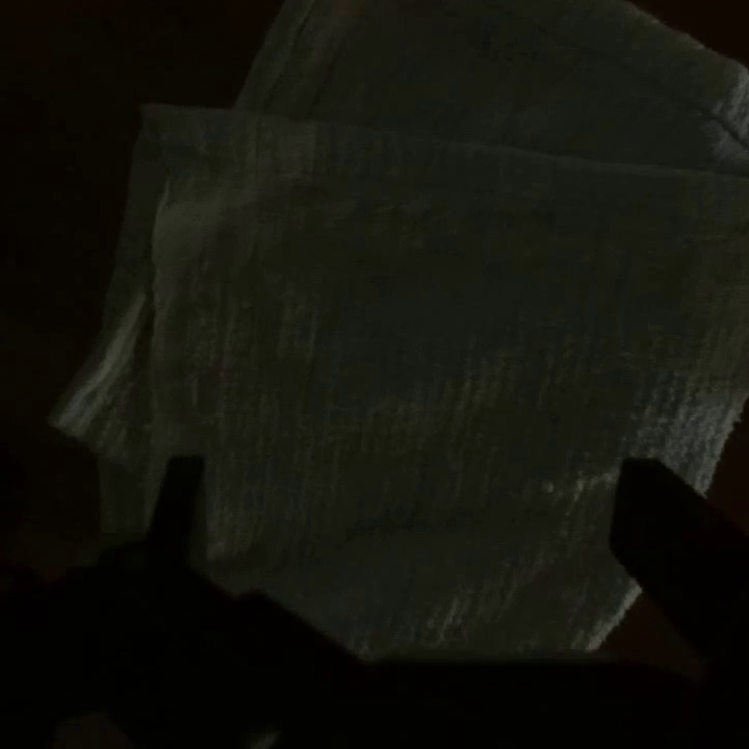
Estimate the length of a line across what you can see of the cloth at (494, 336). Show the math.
Actual size: about 20.4 cm
Edge pixels: (136, 144), (720, 457)
Size in pixels = sqrt((720 - 136)^2 + (457 - 144)^2) = 663 px
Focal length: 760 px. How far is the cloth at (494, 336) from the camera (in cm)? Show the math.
Depth = focal length * actual size / size in pixels = 760 * 20.4 / 663 = 23.4 cm
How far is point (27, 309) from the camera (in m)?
0.26
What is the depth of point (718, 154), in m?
0.21
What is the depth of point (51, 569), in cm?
29.6
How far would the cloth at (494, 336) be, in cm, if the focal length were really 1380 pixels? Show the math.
Depth = focal length * actual size / size in pixels = 1380 * 20.4 / 663 = 42.5 cm
